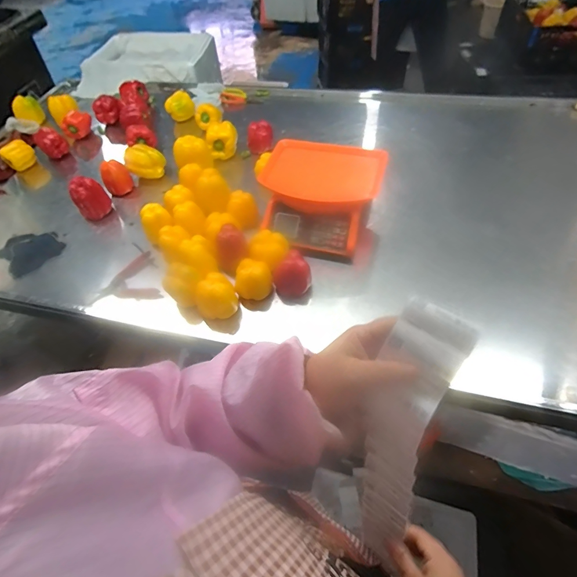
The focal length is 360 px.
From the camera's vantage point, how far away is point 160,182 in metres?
1.088

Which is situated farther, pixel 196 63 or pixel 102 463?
pixel 196 63

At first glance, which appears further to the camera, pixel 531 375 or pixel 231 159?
pixel 531 375

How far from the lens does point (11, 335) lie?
3.601 ft

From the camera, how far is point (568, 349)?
1421mm

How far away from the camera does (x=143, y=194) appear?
1.058 meters

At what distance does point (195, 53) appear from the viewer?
146.3cm

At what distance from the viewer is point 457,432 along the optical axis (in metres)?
1.021

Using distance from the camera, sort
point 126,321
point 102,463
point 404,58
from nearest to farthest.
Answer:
point 102,463, point 126,321, point 404,58

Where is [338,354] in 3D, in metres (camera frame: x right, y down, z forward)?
(0.044, 0.058, 0.319)

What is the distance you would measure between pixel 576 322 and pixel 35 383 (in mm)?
1740

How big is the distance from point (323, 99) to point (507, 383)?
1.399 m

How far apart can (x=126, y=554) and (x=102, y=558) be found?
1.2 centimetres

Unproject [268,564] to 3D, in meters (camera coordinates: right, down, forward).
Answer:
(-0.013, 0.178, 0.231)

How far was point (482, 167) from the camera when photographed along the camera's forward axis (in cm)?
92.6

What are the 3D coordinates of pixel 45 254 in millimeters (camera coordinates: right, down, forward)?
(-618, -88, 915)

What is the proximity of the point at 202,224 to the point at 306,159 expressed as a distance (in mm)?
298

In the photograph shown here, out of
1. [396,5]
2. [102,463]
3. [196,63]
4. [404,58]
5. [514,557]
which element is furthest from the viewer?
[404,58]

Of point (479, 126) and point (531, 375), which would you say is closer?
point (479, 126)

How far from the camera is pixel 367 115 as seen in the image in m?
1.190

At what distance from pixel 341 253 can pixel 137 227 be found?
1.812ft

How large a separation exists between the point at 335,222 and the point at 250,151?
449mm

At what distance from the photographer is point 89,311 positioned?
30.73 inches
